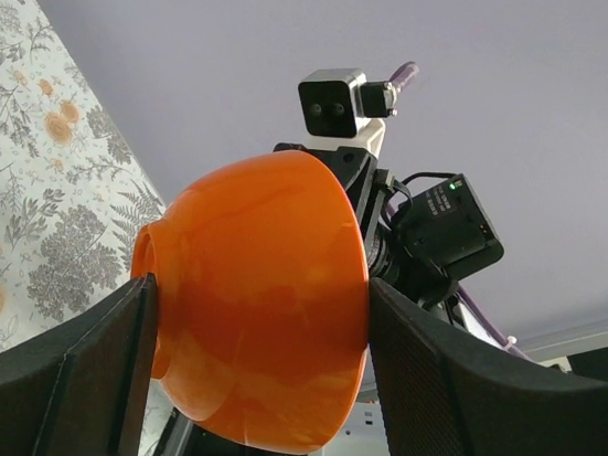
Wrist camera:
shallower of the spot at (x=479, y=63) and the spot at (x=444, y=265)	the spot at (x=444, y=265)
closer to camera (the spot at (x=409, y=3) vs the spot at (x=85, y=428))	the spot at (x=85, y=428)
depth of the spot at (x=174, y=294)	138 mm
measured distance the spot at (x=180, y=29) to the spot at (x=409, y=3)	315 mm
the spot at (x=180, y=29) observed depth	657 mm
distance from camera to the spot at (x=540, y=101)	669 mm
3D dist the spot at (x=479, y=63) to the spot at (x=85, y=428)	684 mm
